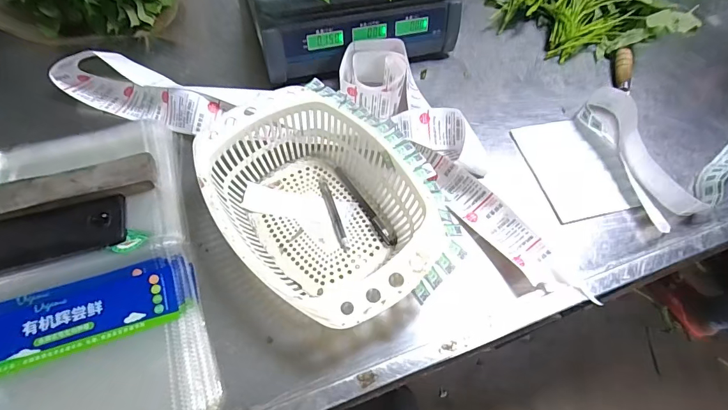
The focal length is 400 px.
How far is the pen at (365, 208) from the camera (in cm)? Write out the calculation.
Edges: (339, 167), (394, 246)
Physical size across the line of sight ~ 13.1 cm
Size in the image = sqrt((394 - 339)**2 + (246 - 167)**2) = 96 px
Distance from the camera = focal length * physical size / size in the image = 400 * 13.1 / 96 = 54.6 cm
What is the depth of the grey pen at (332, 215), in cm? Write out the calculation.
Edges: (321, 179), (346, 251)
Physical size across the line of sight ~ 10.3 cm
Size in the image = sqrt((346 - 321)**2 + (251 - 179)**2) = 76 px
Distance from the camera = focal length * physical size / size in the image = 400 * 10.3 / 76 = 54.2 cm
